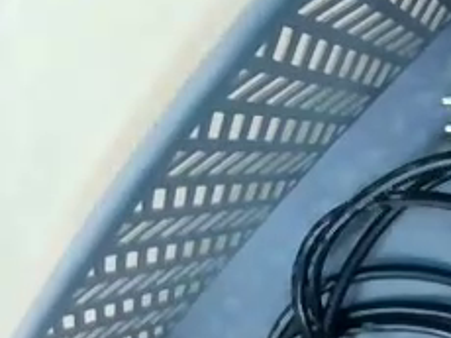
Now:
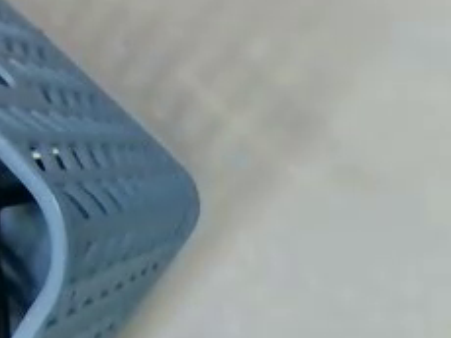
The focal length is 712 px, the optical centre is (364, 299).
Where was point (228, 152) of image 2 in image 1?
out of view
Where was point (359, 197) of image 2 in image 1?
out of view
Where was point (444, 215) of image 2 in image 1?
out of view
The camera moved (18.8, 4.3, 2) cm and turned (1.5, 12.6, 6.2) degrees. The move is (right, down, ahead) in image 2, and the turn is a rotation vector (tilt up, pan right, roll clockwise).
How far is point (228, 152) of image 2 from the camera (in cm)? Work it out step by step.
Match in image 1: out of view, so can't triangulate
Depth ≈ 27.9 cm
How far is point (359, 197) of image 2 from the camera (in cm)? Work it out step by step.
Match in image 1: out of view, so can't triangulate
Depth ≈ 27.7 cm
